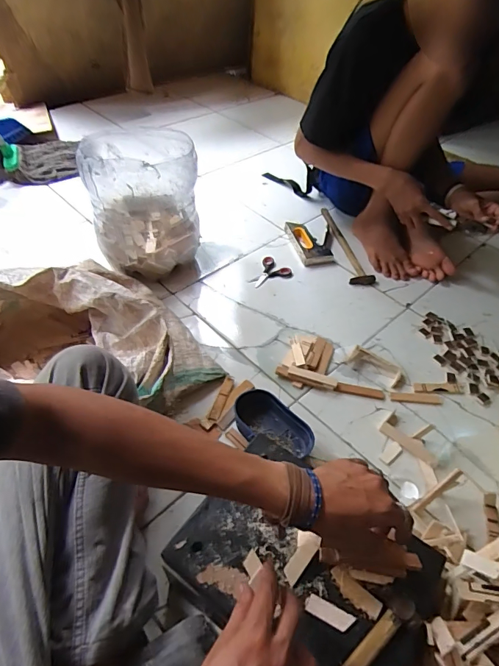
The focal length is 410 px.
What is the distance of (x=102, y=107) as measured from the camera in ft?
5.161

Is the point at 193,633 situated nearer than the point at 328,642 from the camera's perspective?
No

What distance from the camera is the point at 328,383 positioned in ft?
2.643

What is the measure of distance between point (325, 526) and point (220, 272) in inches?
28.63

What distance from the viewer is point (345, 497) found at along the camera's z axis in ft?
1.320

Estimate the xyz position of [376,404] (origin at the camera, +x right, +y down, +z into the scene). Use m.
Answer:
(0.244, 0.137, 0.785)

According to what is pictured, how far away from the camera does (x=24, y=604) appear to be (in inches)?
16.46

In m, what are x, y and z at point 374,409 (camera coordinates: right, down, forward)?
(0.238, 0.146, 0.778)

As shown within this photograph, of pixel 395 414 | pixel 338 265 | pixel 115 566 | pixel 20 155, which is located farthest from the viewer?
pixel 20 155

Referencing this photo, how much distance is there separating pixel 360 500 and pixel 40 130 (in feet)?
5.196

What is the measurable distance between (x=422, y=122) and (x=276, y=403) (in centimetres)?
68.2

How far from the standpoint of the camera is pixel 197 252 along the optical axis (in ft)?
3.282

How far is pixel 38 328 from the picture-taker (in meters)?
0.882

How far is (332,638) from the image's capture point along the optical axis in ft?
1.406

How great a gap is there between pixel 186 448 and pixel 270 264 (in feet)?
2.439

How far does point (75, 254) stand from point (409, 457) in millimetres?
919

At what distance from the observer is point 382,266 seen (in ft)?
3.454

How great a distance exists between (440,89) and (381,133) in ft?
0.526

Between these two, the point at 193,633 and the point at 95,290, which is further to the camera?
the point at 95,290

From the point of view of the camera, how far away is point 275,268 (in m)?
1.046

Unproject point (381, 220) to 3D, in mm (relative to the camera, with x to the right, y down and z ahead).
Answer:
(335, -285, 1049)

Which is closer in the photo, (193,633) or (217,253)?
(193,633)

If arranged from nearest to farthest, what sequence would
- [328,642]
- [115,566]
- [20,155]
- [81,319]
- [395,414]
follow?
[328,642] → [115,566] → [395,414] → [81,319] → [20,155]
